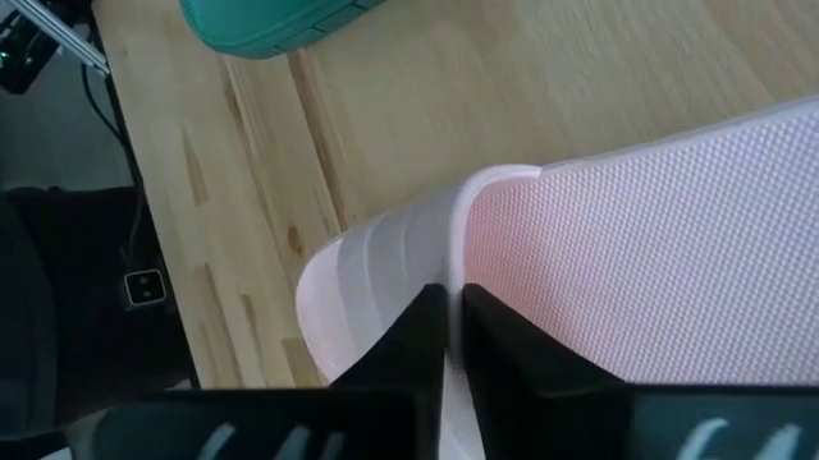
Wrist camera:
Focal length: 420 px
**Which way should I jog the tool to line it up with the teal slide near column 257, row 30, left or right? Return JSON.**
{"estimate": "left"}

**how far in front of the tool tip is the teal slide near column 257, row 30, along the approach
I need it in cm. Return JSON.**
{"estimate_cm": 14.1}

